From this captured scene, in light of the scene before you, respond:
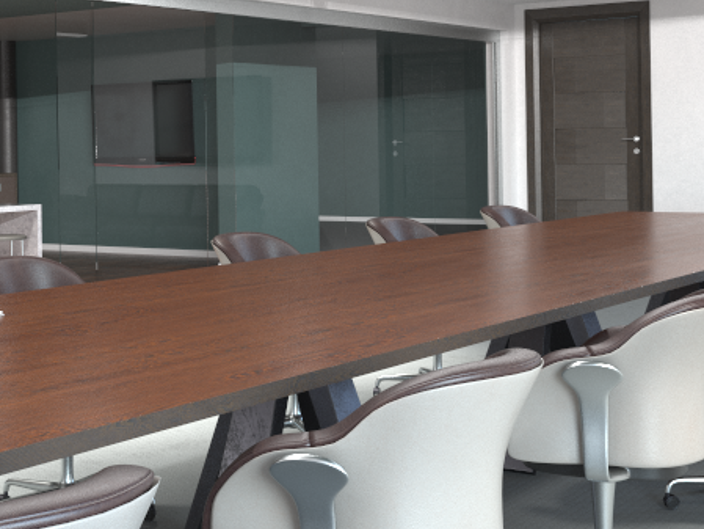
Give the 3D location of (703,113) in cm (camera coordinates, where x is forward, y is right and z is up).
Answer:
(1081, 265, 115)

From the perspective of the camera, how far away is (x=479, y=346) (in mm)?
7537

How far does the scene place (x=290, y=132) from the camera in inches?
352

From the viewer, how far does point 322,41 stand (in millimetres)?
9215

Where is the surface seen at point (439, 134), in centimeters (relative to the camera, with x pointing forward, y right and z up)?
(1066, 66, 99)

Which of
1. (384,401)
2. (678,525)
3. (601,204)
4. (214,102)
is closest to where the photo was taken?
(384,401)

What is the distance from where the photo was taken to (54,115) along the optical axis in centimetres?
1429

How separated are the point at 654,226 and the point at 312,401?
9.93 feet

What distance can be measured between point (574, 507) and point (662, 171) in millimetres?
7087

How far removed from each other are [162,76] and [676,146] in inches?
187

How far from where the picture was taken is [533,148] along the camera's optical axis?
11.5 metres

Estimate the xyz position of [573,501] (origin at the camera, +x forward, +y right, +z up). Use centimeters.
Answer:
(436, 66, -71)

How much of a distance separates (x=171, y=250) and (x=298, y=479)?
589 cm

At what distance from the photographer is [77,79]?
7.21 m

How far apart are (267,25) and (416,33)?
74.6 inches

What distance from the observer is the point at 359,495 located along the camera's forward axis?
84.6 inches

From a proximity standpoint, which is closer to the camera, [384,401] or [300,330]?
[384,401]

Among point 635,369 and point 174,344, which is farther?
point 635,369

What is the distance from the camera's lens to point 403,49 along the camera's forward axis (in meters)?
10.2

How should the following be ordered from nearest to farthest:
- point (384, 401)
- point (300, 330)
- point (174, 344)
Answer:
point (384, 401) → point (174, 344) → point (300, 330)

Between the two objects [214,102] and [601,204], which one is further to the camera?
[601,204]

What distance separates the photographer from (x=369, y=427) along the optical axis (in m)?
2.10

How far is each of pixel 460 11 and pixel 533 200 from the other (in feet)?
5.84
